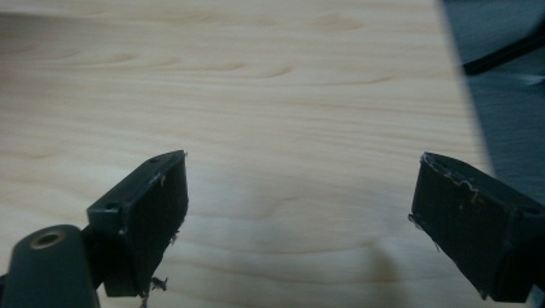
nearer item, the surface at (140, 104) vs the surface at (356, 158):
the surface at (356, 158)
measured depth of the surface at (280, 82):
7.1 inches
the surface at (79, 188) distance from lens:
5.5 inches
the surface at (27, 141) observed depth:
6.3 inches
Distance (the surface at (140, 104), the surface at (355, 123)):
5.2 inches
